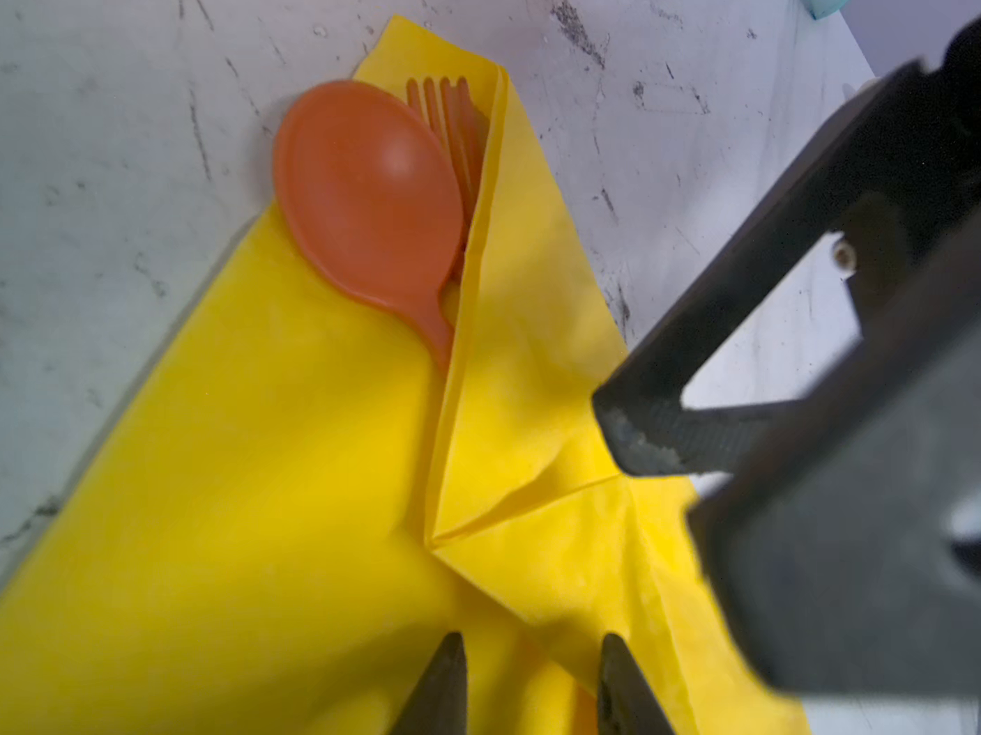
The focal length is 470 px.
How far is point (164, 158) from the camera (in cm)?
9.4
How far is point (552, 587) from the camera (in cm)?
9.9
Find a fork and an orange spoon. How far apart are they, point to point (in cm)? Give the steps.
Fork: at (456, 127), depth ≈ 12.1 cm
Orange spoon: at (372, 192), depth ≈ 10.2 cm
Difference in the image plane ≈ 2.8 cm
Depth difference = 12.1 − 10.2 = 1.9 cm
Distance = √(difference in the image plane² + depth difference²) = √(2.8² + 1.9²) = 3.4 cm
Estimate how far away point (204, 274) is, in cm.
9.3
